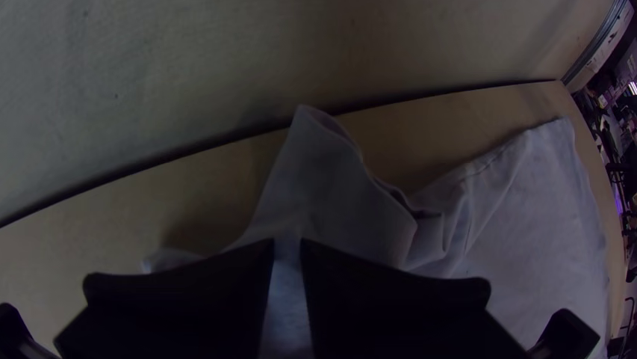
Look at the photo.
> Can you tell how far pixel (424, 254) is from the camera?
14.6 cm
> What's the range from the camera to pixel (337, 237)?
13.2 cm
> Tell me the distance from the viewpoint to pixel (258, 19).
10.9 cm
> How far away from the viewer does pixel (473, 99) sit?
24.9 cm
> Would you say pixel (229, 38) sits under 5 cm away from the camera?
No
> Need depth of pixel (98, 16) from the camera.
6.2 cm
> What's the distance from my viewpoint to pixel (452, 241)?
15.9 cm
